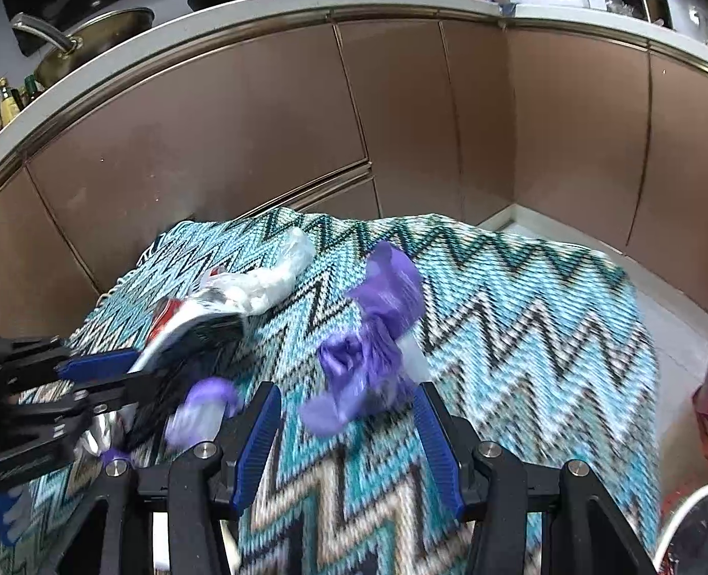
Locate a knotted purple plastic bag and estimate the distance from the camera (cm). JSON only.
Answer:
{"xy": [372, 342], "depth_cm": 14.5}

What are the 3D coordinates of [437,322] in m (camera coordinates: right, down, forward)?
(0.056, 0.023, 0.206)

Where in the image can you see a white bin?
(700,541)

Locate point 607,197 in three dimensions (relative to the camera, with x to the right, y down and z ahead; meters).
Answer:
(0.751, -0.283, 0.682)

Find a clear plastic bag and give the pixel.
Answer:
(280, 271)

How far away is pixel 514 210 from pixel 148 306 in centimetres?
114.5

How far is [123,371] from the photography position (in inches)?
6.19

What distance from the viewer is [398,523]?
116 millimetres

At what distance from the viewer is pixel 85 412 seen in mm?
110

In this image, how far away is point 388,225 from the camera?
11.88 inches

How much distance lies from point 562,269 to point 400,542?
22.2cm

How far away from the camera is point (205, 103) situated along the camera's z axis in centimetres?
39.7

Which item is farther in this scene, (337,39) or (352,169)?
(352,169)

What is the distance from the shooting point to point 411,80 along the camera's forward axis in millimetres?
580

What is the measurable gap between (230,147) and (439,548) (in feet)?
1.827

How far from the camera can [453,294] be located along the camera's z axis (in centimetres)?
22.1

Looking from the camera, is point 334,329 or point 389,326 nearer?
point 389,326

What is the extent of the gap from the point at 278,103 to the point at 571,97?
786 mm

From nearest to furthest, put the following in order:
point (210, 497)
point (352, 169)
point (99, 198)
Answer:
point (210, 497), point (99, 198), point (352, 169)

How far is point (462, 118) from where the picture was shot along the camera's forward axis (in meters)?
0.709
